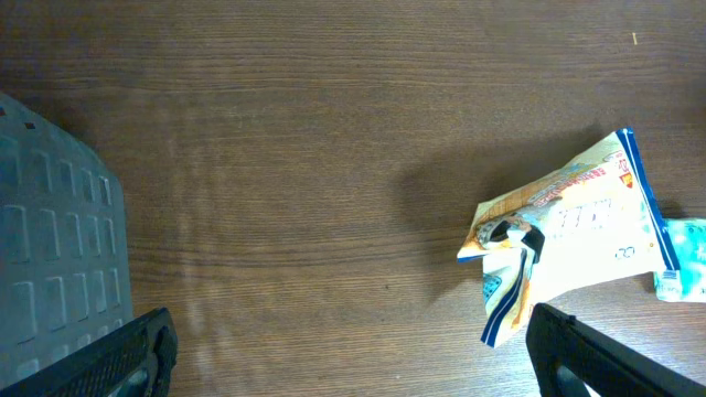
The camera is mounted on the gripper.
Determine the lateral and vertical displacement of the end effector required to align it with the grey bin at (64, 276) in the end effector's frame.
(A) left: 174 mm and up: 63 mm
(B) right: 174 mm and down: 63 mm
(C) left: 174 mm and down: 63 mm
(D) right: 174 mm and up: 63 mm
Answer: C
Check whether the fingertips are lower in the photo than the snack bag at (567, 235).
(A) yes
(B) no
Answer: A
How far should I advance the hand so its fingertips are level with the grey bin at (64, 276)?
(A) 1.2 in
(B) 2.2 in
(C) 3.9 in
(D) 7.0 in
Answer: C
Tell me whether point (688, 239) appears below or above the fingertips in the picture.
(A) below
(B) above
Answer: B
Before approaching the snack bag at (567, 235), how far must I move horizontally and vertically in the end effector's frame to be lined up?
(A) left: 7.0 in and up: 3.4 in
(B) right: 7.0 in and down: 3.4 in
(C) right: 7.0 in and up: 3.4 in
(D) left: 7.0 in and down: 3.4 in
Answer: B
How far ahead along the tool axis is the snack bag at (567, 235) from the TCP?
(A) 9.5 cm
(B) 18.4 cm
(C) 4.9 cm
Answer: B
